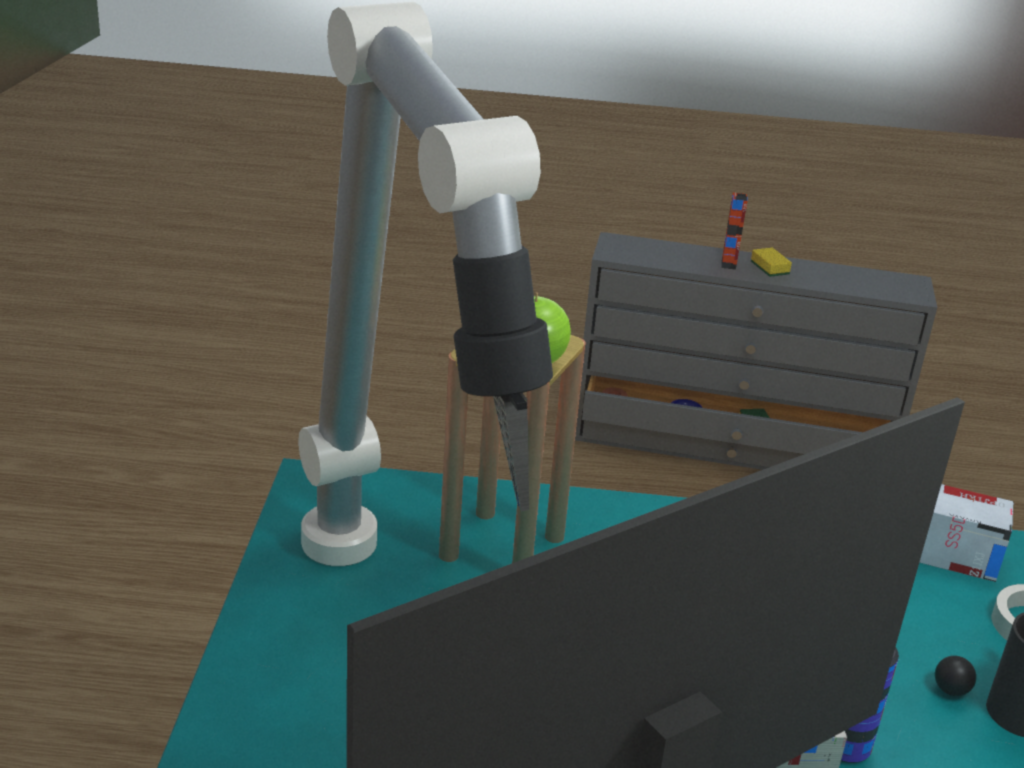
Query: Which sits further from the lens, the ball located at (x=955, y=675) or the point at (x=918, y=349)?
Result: point at (x=918, y=349)
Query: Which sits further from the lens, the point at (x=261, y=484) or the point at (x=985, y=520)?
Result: point at (x=261, y=484)
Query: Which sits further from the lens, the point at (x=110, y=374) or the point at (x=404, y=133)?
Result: point at (x=404, y=133)
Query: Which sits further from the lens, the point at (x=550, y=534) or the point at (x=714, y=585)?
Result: point at (x=550, y=534)
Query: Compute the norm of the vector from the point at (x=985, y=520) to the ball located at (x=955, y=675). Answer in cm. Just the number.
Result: 25
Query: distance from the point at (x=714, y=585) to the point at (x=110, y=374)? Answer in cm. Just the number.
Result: 291
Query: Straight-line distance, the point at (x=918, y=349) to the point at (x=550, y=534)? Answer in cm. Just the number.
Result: 182
